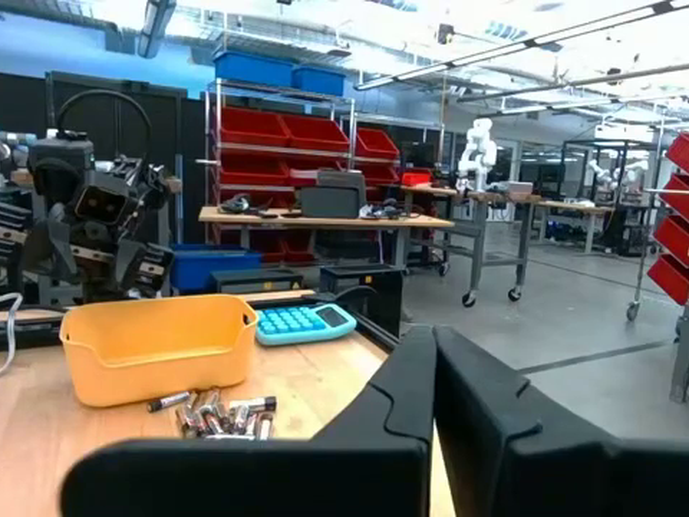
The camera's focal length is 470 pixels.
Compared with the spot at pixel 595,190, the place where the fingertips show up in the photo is lower.
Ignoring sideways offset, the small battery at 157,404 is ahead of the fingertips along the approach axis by 0.291 m.
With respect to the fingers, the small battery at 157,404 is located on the left.
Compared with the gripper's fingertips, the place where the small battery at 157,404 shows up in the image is lower.
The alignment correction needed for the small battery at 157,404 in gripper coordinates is 0.240 m to the left and 0.244 m down.
